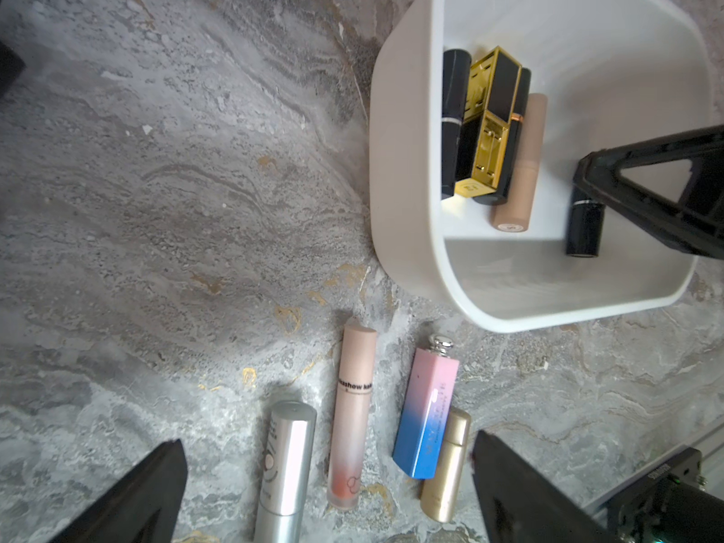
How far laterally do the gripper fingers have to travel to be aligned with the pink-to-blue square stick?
It's 5.8 cm right.
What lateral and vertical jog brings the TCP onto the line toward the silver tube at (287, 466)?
Roughly 1.9 cm left and 5.0 cm down.
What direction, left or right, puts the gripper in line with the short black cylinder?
The short black cylinder? right.
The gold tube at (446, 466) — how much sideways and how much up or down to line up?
Go 7.5 cm right and 9.9 cm down.
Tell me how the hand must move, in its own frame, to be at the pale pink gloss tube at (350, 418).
It's 1.2 cm right, 4.8 cm down and 5.1 cm forward in the gripper's frame.
